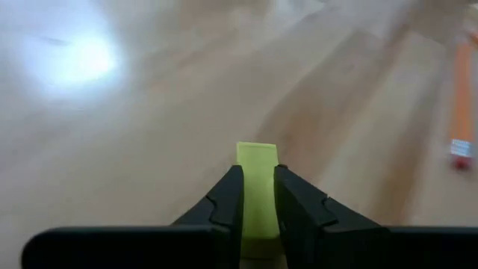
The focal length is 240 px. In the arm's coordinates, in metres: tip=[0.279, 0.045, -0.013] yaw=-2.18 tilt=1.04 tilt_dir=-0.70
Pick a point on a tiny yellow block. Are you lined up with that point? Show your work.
Tiny yellow block: at (257, 186)
Going straight down, the gripper lands at: (263, 178)
Offset right in the image ≈ -0.005 m
Offset up in the image ≈ -0.008 m
Image right, in the arm's axes = (cos(yaw), sin(yaw)) = (cos(-2.18), sin(-2.18)) = (-0.572, -0.820)
Image up, in the arm's axes = (-sin(yaw), cos(yaw)) = (0.820, -0.572)
Move = offset right * image right + offset up * image up = -0.005 * (-0.572, -0.820) + (-0.008) * (0.820, -0.572) = (-0.004, 0.009) m
Target = tip + move = (0.279, 0.045) + (-0.004, 0.009) = (0.275, 0.054) m
Distance to move = sqrt((-0.004)^2 + 0.009^2) = 0.010 m
Lined up (within 0.02 m)? 0.010 < 0.02, so yes
